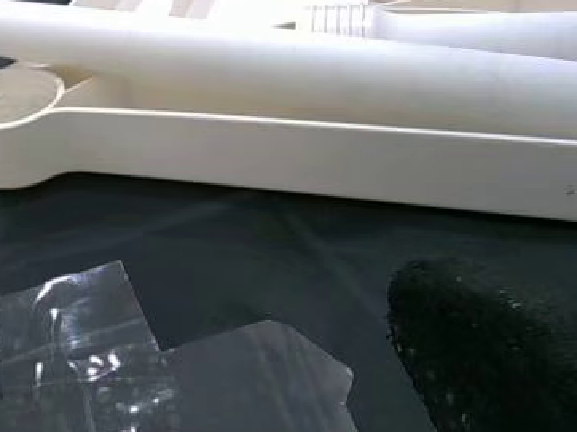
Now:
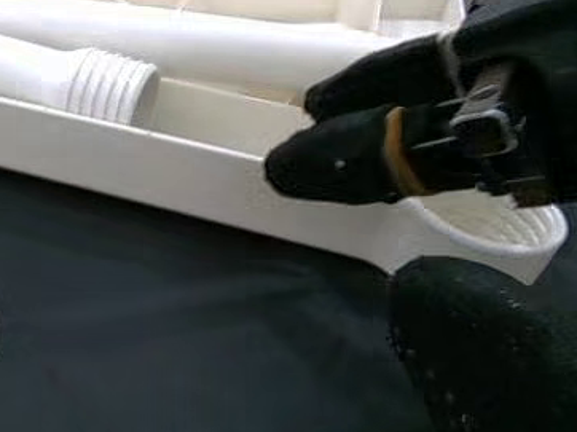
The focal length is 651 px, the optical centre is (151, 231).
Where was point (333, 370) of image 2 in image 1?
out of view
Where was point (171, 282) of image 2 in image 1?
out of view
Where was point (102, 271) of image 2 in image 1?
out of view
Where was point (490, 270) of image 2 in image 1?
on the gripper
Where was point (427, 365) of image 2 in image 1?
on the gripper
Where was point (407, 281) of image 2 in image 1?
on the gripper
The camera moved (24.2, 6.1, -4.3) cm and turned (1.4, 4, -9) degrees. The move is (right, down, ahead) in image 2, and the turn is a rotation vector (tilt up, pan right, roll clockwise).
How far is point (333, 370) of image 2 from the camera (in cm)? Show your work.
Same point in image 1: out of view, so can't triangulate
Depth by eye ≈ 22.2 cm
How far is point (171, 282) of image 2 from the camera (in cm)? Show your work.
Same point in image 1: out of view, so can't triangulate
Depth by eye ≈ 24.7 cm
